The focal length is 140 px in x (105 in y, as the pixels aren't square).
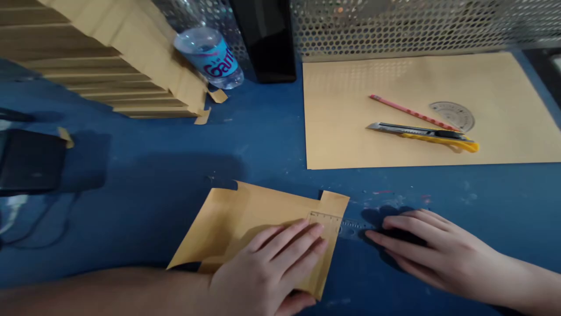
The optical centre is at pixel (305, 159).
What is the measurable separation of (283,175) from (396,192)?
181mm

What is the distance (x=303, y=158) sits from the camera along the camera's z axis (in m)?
0.238

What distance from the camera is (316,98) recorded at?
0.271 metres

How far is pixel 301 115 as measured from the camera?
26.2 centimetres

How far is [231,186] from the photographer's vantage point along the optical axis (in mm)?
229

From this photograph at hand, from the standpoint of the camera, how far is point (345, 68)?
0.955 feet

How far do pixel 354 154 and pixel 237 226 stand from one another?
0.776 feet

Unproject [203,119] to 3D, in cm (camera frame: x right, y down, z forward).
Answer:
(-19.3, -10.1, 26.6)

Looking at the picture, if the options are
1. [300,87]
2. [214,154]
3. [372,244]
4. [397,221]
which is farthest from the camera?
[300,87]

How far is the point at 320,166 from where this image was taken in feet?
0.755

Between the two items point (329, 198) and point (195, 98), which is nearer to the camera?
point (329, 198)

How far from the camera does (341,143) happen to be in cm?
24.1

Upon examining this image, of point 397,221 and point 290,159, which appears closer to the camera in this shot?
point 397,221

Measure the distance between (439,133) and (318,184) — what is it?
226mm

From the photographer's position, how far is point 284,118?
0.260 m

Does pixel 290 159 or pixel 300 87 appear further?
pixel 300 87

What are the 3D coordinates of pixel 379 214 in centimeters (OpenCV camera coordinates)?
(11.1, 10.8, 20.9)

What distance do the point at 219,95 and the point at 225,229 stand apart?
0.320 meters

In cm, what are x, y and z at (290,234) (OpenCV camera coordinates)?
(-1.9, 13.0, 18.5)

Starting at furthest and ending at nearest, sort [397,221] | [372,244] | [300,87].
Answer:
[300,87]
[372,244]
[397,221]

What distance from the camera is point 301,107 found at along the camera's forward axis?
0.267m

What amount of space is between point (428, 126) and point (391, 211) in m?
0.201

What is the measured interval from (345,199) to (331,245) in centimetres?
8.5
